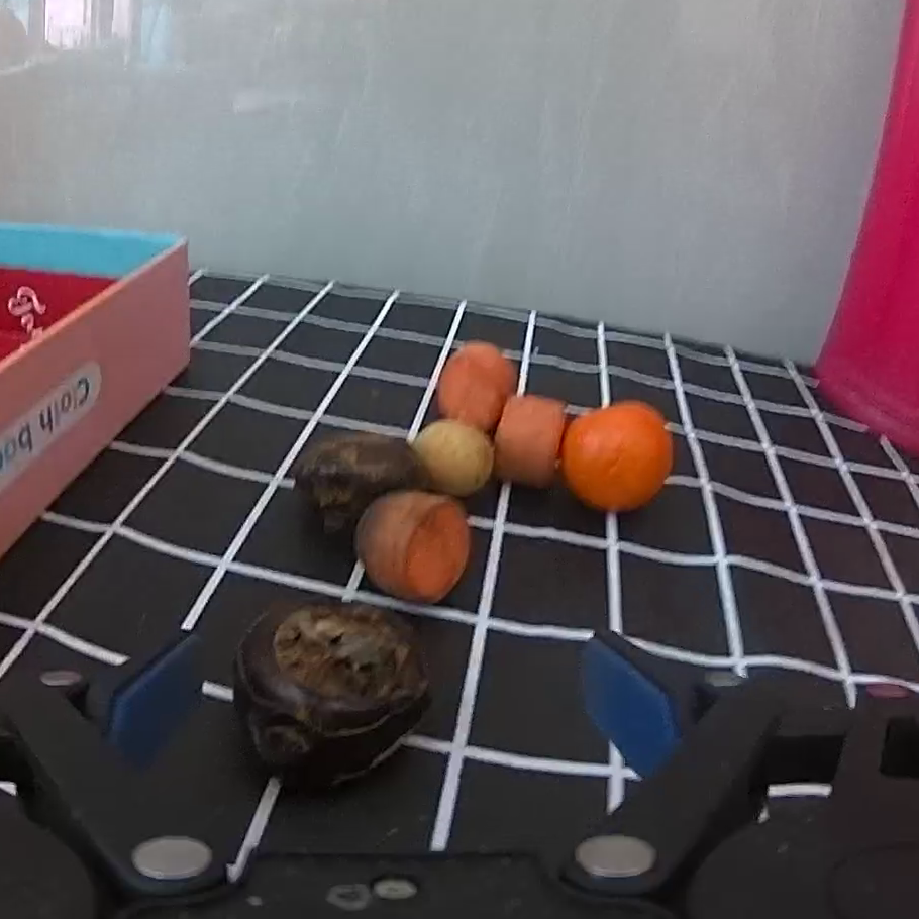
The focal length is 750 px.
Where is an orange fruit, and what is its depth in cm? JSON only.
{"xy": [618, 448], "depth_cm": 24.4}
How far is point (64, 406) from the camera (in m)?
0.228
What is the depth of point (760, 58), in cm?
34.8
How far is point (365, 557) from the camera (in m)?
0.208
